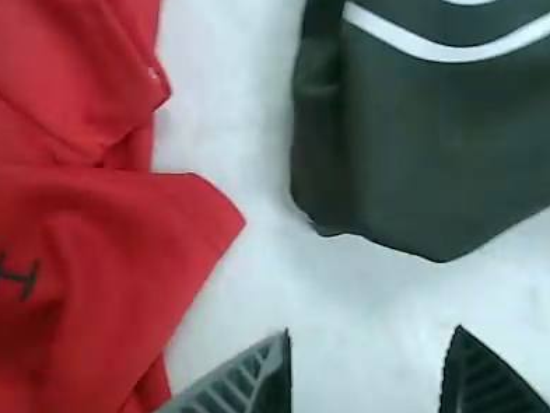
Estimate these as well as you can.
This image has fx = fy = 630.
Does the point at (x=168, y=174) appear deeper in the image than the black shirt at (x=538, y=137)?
yes
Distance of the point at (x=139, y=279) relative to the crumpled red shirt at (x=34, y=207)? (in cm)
4 cm
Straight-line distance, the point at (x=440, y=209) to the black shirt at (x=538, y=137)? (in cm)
4 cm
